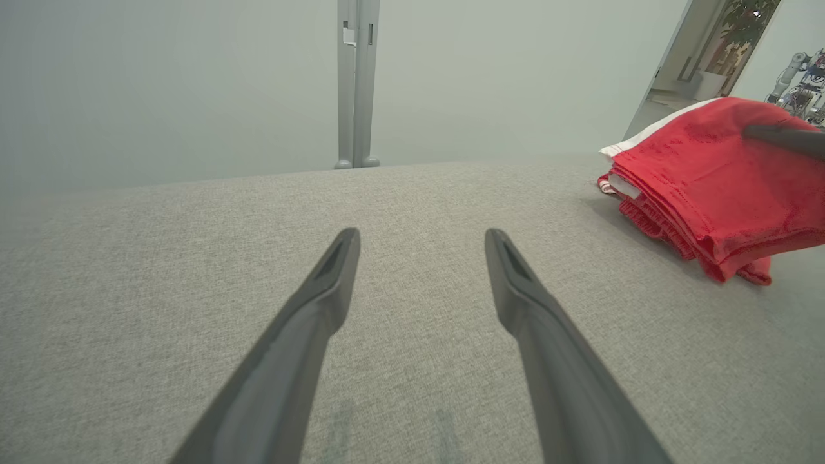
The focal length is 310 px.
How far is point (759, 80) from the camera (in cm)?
281.4
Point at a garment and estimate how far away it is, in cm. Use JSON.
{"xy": [729, 202], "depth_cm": 26.8}
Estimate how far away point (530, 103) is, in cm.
84.6
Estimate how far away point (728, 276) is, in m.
0.268
